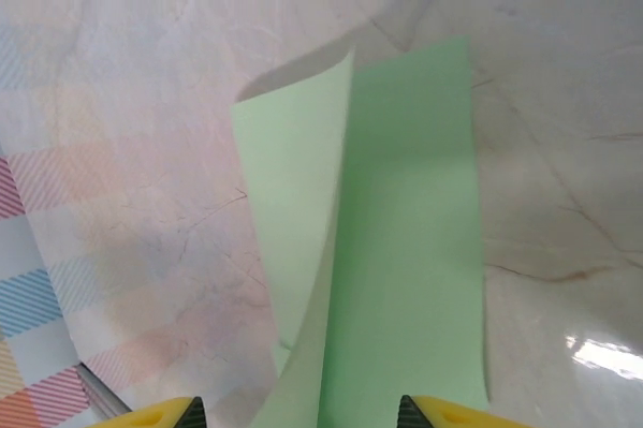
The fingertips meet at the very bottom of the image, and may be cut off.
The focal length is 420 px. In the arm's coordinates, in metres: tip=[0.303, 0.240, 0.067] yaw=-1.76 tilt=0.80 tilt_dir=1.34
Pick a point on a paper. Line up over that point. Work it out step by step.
Paper: pixel (396, 268)
Where the gripper would land: (438, 315)
Error right in the image ≈ -0.016 m
Error up in the image ≈ 0.011 m
Image right, in the arm's axes = (cos(yaw), sin(yaw)) = (cos(-1.76), sin(-1.76)) = (-0.188, -0.982)
Image up, in the arm's axes = (-sin(yaw), cos(yaw)) = (0.982, -0.188)
Move = error right * image right + error up * image up = -0.016 * (-0.188, -0.982) + 0.011 * (0.982, -0.188) = (0.014, 0.014) m
Goal = tip + move = (0.303, 0.240) + (0.014, 0.014) = (0.317, 0.254) m
Distance to move = sqrt(0.014^2 + 0.014^2) = 0.01980 m
Lined up before moving (within 0.02 m)? 0.01980 < 0.02, so yes
